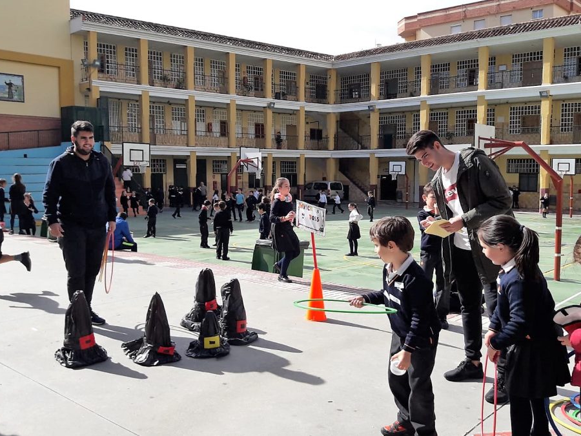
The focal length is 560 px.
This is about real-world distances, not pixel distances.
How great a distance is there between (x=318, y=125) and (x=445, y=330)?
4123 centimetres

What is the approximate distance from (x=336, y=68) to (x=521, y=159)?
50.6 feet

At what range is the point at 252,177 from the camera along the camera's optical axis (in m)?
42.3

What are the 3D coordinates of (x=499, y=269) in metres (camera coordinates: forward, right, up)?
(4.59, 1.68, -0.42)

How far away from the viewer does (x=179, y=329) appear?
244 inches

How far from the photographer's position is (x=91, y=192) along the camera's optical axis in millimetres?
5971

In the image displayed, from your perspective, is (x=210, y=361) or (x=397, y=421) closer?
(x=397, y=421)

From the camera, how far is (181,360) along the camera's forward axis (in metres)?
5.18

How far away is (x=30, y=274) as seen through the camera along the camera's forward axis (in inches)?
355

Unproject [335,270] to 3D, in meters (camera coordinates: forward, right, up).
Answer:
(12.70, 1.01, -1.19)

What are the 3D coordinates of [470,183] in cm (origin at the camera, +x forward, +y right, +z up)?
(474, 150, 29)

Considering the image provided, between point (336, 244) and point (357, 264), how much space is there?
4.54m

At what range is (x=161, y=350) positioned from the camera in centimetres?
509

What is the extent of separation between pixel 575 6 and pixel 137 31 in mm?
43271

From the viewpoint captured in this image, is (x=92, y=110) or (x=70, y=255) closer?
(x=70, y=255)

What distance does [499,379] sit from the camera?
448cm

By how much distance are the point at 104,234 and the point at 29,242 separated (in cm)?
874

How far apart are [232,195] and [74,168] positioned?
25.6 metres

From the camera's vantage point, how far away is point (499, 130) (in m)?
39.4

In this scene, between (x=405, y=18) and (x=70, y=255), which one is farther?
(x=405, y=18)

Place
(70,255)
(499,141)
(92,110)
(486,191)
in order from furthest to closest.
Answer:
(92,110) > (499,141) > (70,255) > (486,191)

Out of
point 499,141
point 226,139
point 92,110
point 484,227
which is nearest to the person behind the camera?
point 484,227

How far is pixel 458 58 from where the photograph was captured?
40.0 metres
